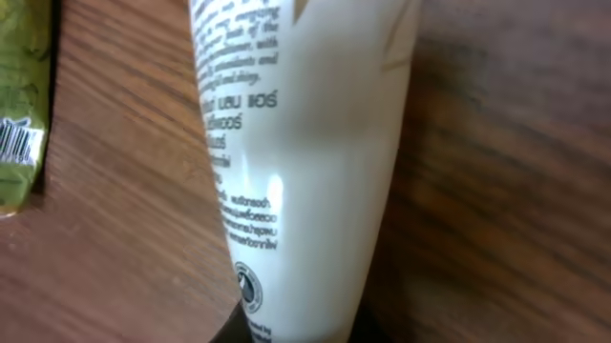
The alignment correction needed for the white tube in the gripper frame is 0 millimetres to the right and 66 millimetres up.
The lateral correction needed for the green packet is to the left.
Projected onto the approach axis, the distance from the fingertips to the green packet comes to 55 millimetres.
